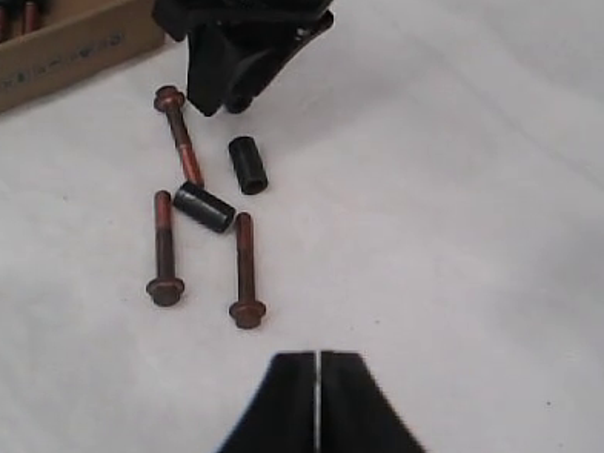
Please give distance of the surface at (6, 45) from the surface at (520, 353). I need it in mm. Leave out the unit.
333
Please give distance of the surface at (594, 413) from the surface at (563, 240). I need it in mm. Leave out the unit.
113
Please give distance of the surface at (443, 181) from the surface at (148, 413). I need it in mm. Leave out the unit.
236
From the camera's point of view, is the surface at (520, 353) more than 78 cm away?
no
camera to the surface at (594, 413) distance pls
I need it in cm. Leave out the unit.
42.5
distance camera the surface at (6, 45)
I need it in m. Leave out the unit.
0.413
